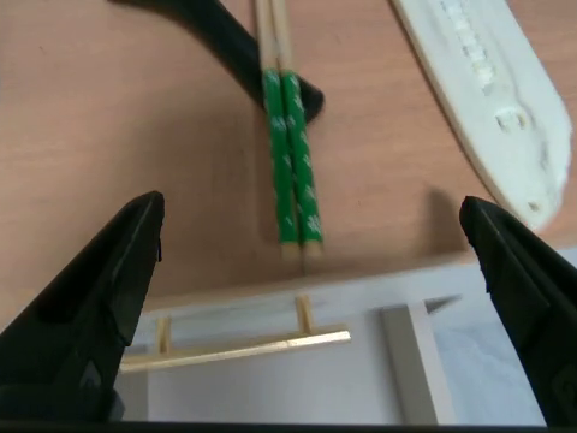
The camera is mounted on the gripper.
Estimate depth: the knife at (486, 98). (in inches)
6.8 inches or so.

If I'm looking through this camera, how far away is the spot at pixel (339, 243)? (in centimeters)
16.2 centimeters, roughly.

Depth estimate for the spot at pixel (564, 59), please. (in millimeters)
It's roughly 194 millimeters from the lens.

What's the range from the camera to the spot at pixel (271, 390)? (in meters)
Maybe 0.525 meters.

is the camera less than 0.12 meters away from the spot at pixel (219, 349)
No

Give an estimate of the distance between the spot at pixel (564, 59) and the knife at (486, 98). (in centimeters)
That's roughly 6.0 centimeters.

